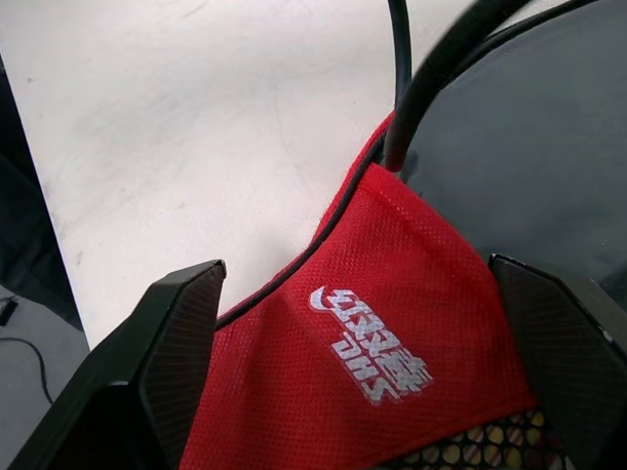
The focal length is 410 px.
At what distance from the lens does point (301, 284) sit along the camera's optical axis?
0.115 m

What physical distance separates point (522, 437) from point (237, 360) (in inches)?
2.70

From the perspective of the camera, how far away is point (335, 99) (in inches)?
7.27

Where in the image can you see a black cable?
(402, 52)

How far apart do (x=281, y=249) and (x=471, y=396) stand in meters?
0.081

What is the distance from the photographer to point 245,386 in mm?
99

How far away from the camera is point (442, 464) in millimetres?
87

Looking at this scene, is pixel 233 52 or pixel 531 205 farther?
pixel 233 52

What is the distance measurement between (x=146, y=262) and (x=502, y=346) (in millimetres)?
134

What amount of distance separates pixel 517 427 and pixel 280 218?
0.103m

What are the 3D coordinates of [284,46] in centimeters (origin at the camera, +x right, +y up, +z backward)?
(-1.5, 10.0, -21.5)

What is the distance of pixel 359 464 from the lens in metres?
0.083

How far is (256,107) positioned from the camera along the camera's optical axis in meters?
0.197

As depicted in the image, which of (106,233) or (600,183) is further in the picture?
(106,233)

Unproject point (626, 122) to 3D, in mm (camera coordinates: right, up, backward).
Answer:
(93, 34, -119)

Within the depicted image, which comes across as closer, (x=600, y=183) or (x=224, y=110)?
(x=600, y=183)

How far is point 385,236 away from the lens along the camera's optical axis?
11.6cm

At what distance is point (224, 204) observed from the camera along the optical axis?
169 mm

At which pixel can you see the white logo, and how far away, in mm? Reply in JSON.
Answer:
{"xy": [371, 345], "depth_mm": 100}
